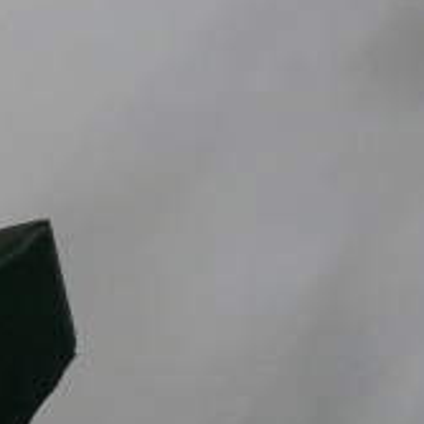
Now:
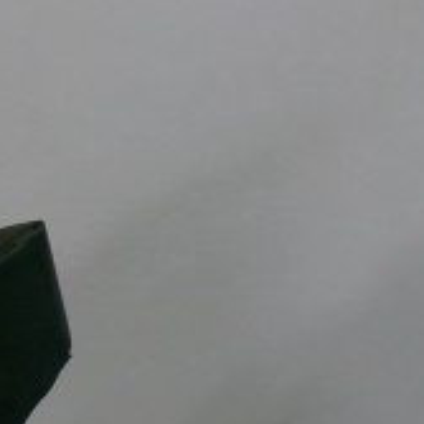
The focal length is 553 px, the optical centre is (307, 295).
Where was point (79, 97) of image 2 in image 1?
out of view
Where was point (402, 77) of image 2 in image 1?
[99, 376]
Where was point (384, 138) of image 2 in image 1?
out of view
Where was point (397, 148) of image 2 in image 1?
out of view
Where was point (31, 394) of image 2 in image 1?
on the gripper
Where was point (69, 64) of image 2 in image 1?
out of view
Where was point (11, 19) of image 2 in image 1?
out of view
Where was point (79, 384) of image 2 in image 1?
out of view
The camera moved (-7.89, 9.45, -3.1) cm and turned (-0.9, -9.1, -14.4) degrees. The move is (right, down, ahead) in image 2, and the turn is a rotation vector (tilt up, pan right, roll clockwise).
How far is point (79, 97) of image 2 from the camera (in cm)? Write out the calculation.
In image 1: out of view, so can't triangulate
Depth ≈ 20.8 cm
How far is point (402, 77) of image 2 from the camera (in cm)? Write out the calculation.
In image 1: (99, 376)
Lens distortion: small
Corrected for the turn = (99, 376) rotated by (0.9, 9.1, 14.4) degrees = (182, 323)
Shift in y = 323 - 77 = 246 px
Pixels from centre = 323 - 295 = 28 px
Depth = (focal length * move down - pixels from centre * move ahead) / shift = (553 * 9.45 - 28 * (-3.1)) / 246 = (5225.85 - (-86.8)) / 246 = 5312.65 / 246 = 21.6 cm
